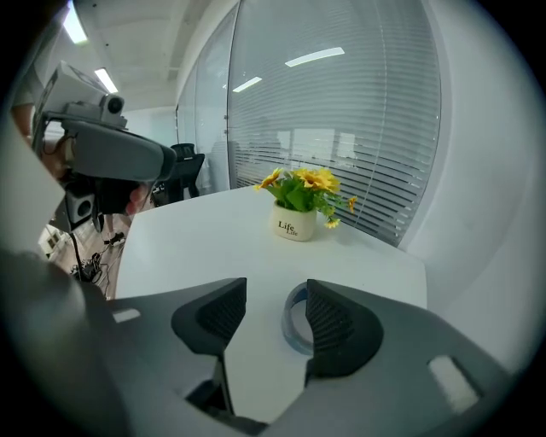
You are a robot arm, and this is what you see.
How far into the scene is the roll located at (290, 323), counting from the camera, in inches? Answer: That's 4.7 in.
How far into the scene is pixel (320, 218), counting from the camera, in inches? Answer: That's 16.4 in.
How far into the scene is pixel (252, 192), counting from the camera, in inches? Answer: That's 24.1 in.
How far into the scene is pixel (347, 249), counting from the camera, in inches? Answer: That's 11.4 in.
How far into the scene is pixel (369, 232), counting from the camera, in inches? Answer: That's 14.9 in.
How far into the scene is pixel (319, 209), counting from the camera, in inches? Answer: That's 11.6 in.
